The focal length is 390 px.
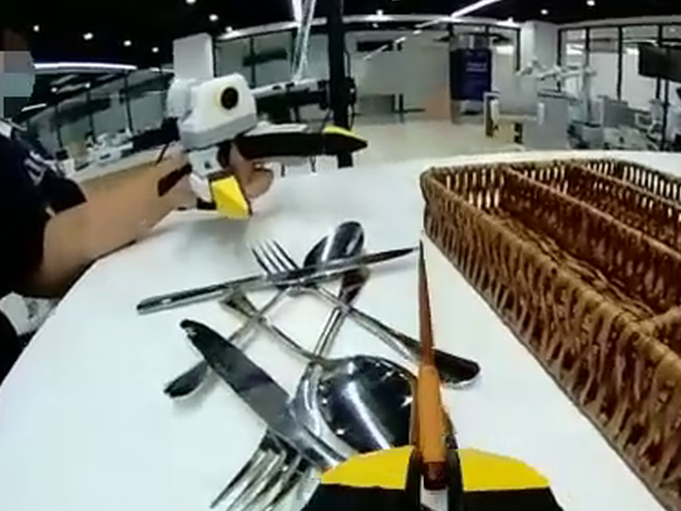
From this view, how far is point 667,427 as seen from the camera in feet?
0.267

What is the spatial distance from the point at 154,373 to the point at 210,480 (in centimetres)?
9.4

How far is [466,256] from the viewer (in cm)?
24.7

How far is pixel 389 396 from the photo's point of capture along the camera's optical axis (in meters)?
0.157

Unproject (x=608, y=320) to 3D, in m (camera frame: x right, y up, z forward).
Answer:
(0.094, -0.023, 0.111)

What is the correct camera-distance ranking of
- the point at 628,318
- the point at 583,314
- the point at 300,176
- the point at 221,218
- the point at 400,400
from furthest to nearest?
the point at 300,176 → the point at 221,218 → the point at 400,400 → the point at 583,314 → the point at 628,318

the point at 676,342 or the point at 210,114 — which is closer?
the point at 676,342

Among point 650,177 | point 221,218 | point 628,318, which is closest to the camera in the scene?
point 628,318

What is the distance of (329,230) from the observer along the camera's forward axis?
369mm

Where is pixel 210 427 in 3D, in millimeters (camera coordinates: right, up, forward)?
(-66, -80, 165)

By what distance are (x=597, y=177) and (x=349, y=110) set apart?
1.997 feet

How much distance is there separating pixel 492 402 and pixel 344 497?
99mm

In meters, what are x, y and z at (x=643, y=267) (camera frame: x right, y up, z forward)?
(0.173, -0.005, 0.172)

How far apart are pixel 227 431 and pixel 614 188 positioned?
1.151 feet

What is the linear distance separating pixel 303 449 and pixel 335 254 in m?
0.162

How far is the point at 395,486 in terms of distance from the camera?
82 millimetres

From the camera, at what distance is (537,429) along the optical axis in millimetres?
131

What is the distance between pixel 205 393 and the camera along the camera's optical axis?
186mm

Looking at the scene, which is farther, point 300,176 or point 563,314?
point 300,176

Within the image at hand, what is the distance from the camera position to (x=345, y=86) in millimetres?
770

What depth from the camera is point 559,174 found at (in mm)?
341

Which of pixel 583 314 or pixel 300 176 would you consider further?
pixel 300 176

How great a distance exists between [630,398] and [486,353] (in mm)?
85
